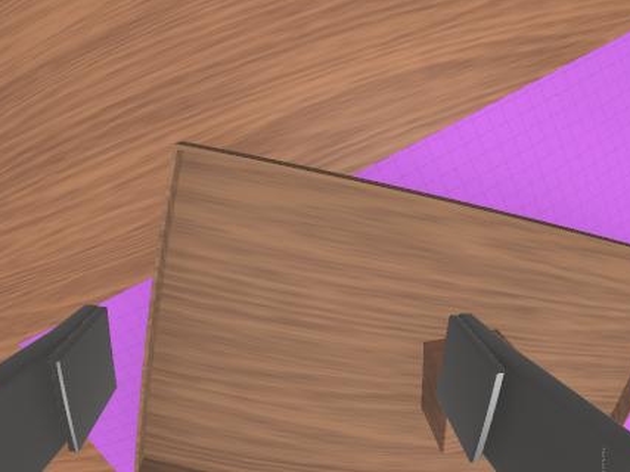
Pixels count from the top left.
<question>how far do the fingers have to go forward to get to the surface at (120, 322)
A: 28.3 centimeters B: 11.6 centimeters C: 18.1 centimeters</question>
<answer>B</answer>
<question>how far do the fingers have to go forward to get to the tray seen at (351, 310)
A: 17.6 centimeters B: 11.3 centimeters</question>
<answer>B</answer>
<question>how far do the fingers have to go forward to get to the surface at (586, 106)
A: 16.8 centimeters B: 35.9 centimeters C: 24.5 centimeters D: 11.5 centimeters</question>
<answer>D</answer>
<question>how far do the fingers have to go forward to get to the surface at (381, 387)
A: 3.1 centimeters B: 11.4 centimeters C: 7.4 centimeters D: 4.8 centimeters</question>
<answer>B</answer>
